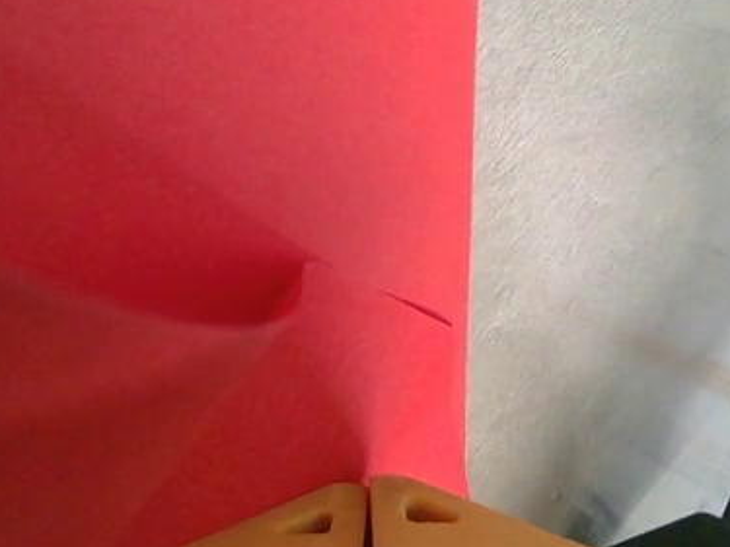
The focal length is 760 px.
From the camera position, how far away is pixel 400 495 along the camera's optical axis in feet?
0.28

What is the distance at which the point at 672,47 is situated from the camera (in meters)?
0.12

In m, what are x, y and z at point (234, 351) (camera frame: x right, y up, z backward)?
(-0.012, -0.007, -0.068)

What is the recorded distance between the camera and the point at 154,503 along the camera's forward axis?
6.9 centimetres

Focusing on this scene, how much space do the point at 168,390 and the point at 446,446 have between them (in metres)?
0.06

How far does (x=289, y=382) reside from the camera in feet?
0.25

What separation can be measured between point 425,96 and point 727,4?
0.09 meters

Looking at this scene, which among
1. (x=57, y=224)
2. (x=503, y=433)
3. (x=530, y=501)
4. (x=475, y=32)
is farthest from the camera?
(x=530, y=501)

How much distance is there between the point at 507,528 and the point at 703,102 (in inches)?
3.93

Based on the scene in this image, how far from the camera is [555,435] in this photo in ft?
0.48

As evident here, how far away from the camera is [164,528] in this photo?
7.1 cm

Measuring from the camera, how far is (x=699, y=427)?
10.09 inches

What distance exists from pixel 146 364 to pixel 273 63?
0.03 metres

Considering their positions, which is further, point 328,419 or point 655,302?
point 655,302

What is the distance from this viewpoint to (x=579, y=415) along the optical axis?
0.15m

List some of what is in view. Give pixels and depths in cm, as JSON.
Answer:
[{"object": "red paper", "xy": [92, 121], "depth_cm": 5.1}]

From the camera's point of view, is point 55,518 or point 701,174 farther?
point 701,174

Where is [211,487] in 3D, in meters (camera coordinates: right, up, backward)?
(-0.015, -0.020, -0.073)
